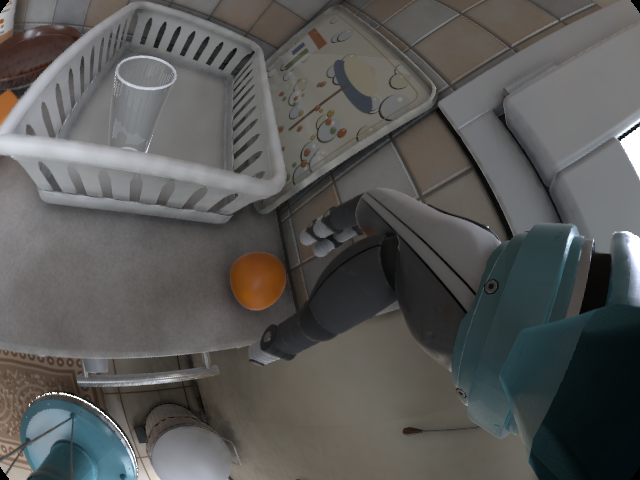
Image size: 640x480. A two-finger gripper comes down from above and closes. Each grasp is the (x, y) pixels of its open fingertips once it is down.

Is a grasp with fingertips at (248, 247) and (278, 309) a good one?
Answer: Yes

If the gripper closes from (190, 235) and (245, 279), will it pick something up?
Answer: No

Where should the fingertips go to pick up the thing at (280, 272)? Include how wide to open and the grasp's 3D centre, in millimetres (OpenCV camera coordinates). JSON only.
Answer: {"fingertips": [[238, 248], [274, 312]], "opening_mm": 90, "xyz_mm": [-78, 50, 278]}

